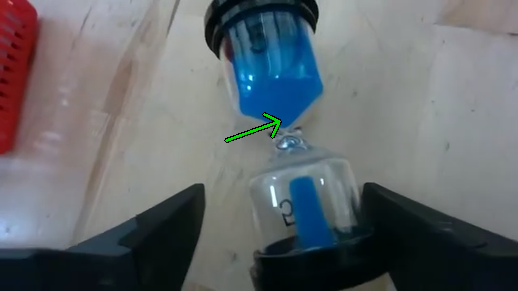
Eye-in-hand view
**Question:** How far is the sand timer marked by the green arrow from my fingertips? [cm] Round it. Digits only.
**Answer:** 3

